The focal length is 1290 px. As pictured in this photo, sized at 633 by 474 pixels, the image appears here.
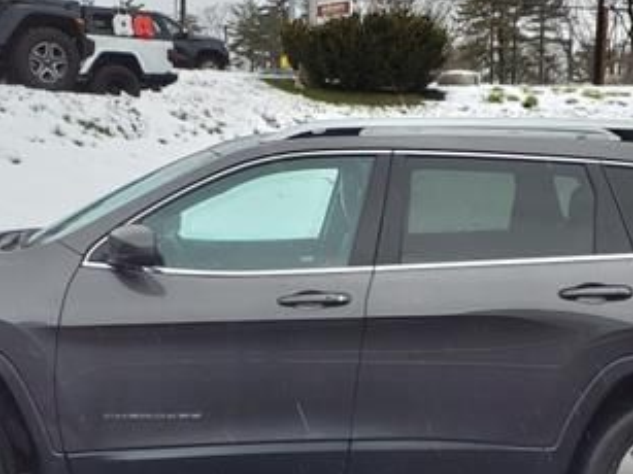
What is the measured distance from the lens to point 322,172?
501cm

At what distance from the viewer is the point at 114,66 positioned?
19560 millimetres

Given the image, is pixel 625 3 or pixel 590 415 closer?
pixel 590 415

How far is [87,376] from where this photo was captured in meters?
4.66

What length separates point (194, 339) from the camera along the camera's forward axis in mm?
4651

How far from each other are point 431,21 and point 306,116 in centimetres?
590

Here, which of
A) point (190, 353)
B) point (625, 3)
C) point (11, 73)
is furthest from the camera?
point (625, 3)

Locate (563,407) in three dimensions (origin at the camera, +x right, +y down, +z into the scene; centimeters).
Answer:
(91, 62, 471)

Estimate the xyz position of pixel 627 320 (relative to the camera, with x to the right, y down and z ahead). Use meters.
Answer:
(1.13, 0.30, 4.70)

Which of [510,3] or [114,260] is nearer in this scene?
[114,260]

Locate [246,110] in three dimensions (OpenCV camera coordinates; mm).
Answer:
(-1164, -2096, 21556)

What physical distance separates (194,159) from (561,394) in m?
1.70

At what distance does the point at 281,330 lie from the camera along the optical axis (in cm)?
466

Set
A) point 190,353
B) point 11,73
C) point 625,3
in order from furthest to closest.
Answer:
point 625,3, point 11,73, point 190,353

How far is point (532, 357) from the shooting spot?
4696 mm

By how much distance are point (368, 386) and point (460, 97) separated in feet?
78.2

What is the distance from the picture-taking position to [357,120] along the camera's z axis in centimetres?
521

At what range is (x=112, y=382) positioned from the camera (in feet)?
15.3

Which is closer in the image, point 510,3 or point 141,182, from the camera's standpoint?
point 141,182

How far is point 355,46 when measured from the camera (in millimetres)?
26205

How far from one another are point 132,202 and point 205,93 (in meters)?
17.5

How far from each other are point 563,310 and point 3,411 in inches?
83.7

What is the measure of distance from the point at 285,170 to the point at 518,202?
0.89 m
